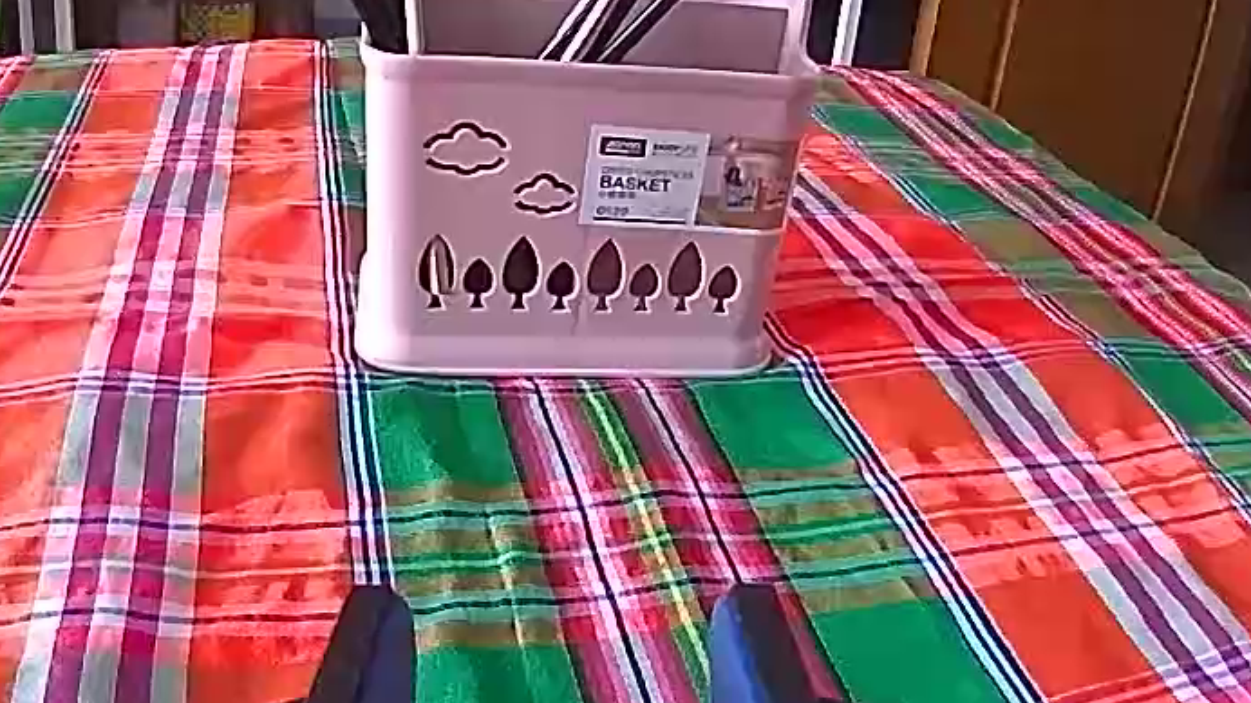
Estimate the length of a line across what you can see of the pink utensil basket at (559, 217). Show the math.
Real size ~ 14.0 cm
Opposite edges: (366, 140), (798, 155)
Size in pixels = sqrt((798 - 366)**2 + (155 - 140)**2) = 432 px
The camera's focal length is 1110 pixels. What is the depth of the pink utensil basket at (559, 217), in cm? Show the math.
Depth = focal length * real size / size in pixels = 1110 * 14.0 / 432 = 36.0 cm
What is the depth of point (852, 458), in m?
0.354
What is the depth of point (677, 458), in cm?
34.2
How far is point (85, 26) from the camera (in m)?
1.257
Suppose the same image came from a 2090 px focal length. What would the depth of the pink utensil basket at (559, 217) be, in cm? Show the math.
Depth = focal length * real size / size in pixels = 2090 * 14.0 / 432 = 67.7 cm
